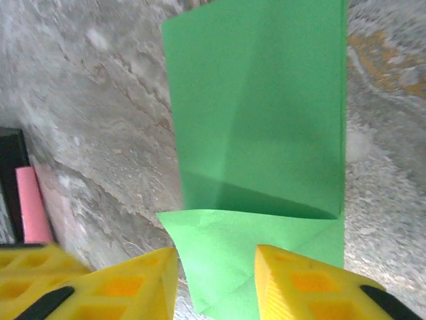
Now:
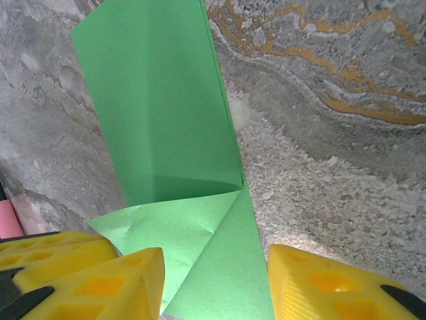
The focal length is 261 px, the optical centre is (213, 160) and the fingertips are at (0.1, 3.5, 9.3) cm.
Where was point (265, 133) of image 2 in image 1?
[384, 171]
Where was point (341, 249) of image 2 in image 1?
out of view
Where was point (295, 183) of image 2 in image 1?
[406, 226]
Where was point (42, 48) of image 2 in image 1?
[117, 29]
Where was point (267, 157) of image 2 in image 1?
[379, 195]
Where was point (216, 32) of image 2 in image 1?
[353, 60]
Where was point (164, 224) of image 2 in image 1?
[236, 232]
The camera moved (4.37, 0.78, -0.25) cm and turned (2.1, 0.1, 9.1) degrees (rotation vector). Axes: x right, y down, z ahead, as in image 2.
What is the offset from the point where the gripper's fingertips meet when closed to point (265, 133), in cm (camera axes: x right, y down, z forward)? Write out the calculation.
Same point in image 1: (384, 171)
Lens distortion: small
With the camera's turn undone = (384, 171) rotated by (-2.1, -0.1, -9.1) degrees = (384, 153)
Parallax in x = 384 - 265 = 119 px
Pixels from centre = 384 - 213 = 171 px
Depth = (focal length · move right - pixels from centre · move ahead) / parallax = (261 · 4.37 - 171 · (-0.25)) / 119 = (1140.57 - (-42.75)) / 119 = 1183.32 / 119 = 9.9 cm
Right of the camera = (x - centre x) · depth / focal length = (265 - 213) · 9.9 / 261 = 2.0 cm
Down from the camera = (y - centre y) · depth / focal length = (133 - 160) · 9.9 / 261 = -1.0 cm
From the fingertips = (right, down, depth) - fingertips = (2.0, -1.0, 9.9) - (0.1, 3.5, 9.3) = (1.9, -4.5, 0.6) cm
Between the fingers? no
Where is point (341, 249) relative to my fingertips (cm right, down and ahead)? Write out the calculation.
Same point in image 1: out of view, so can't triangulate
Estimated depth ≈ 9.2 cm
Right of the camera = (x - centre x) · depth / focal length = (341 - 213) · 9.2 / 261 = 4.5 cm
Down from the camera = (y - centre y) · depth / focal length = (249 - 160) · 9.2 / 261 = 3.1 cm
From the fingertips = (right, down, depth) - fingertips = (4.5, 3.1, 9.2) - (0.1, 3.5, 9.3) = (4.4, -0.4, -0.1) cm
Between the fingers? maybe
